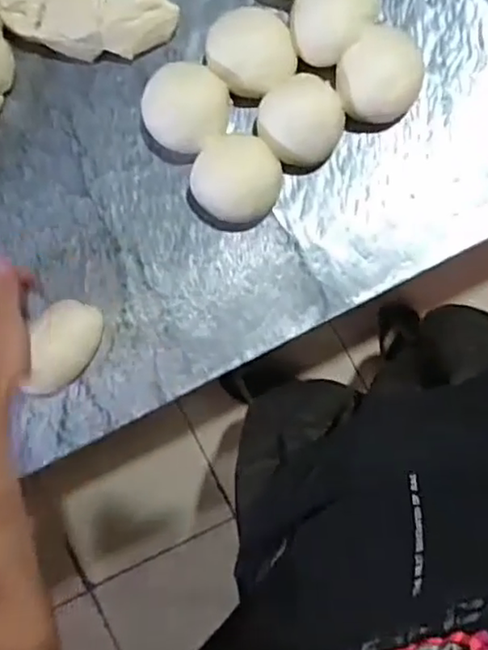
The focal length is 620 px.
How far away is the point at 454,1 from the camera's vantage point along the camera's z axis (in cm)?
51.4

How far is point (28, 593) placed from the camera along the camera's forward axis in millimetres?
449

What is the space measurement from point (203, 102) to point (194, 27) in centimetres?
9.5

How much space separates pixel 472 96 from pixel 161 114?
27.5 centimetres

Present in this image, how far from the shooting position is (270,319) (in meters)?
0.576

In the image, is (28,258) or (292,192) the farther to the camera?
(28,258)

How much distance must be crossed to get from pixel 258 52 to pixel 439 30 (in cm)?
16.2

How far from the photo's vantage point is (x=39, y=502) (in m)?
1.523

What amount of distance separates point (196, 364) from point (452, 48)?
1.205ft

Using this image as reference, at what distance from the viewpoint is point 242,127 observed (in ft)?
1.850

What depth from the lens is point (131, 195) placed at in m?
0.591

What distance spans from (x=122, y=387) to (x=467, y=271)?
99.7 centimetres

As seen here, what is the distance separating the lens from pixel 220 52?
1.688 feet

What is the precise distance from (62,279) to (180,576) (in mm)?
1199

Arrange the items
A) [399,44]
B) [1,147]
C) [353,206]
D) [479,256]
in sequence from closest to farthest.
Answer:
[399,44]
[353,206]
[1,147]
[479,256]

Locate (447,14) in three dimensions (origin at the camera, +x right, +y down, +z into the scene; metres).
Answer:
(0.180, -0.274, 0.516)

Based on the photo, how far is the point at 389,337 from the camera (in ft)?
4.553

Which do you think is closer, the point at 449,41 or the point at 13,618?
the point at 13,618

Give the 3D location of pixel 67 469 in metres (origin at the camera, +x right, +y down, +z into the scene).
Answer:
(-0.418, 0.336, 1.544)

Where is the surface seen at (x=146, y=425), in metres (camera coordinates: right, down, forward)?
(-0.234, 0.237, 1.549)

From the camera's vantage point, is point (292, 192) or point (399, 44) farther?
point (292, 192)

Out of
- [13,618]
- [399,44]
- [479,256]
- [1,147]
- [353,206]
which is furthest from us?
[479,256]

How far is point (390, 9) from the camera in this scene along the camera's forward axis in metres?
0.529
